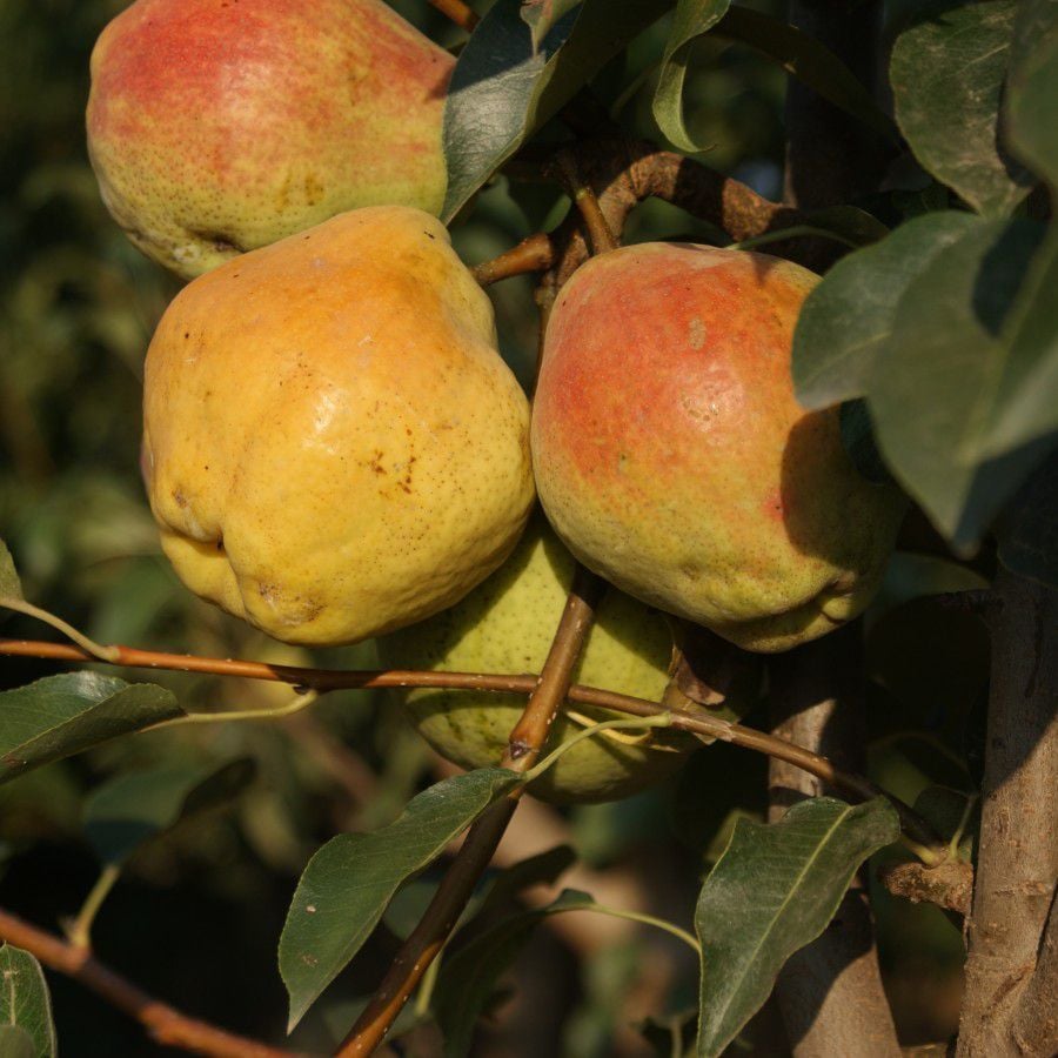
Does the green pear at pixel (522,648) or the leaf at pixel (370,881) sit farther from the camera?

The green pear

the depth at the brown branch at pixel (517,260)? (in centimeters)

50.8 centimeters

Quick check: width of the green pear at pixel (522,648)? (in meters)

0.072 meters

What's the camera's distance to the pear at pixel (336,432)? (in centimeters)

44.7 centimeters

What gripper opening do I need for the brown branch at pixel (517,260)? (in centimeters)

0.7 centimeters

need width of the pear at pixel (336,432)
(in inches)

3.3 inches

